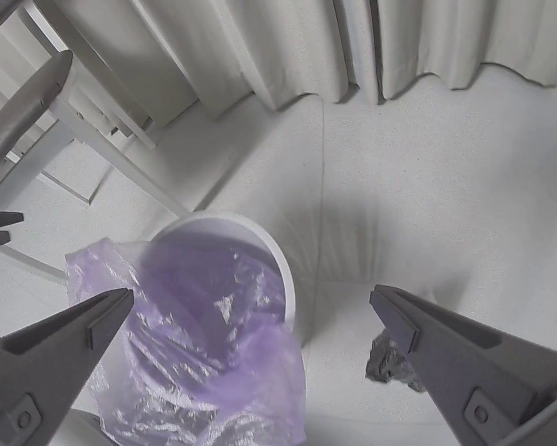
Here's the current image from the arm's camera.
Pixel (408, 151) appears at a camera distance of 53.4 cm.
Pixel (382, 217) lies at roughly 50.3 cm from the camera.
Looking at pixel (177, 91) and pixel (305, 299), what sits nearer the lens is pixel (305, 299).
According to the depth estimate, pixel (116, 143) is 89.8 cm from the camera.
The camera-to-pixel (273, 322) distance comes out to 24.5 cm.
